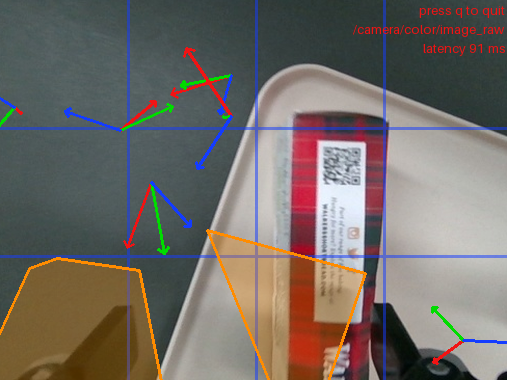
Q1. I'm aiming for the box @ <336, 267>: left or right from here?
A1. right

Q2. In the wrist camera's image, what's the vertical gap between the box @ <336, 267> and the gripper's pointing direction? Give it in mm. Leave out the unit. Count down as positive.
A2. -24

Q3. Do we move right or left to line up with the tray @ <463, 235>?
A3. right

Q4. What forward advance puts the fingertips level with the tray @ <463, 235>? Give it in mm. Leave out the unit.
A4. 104

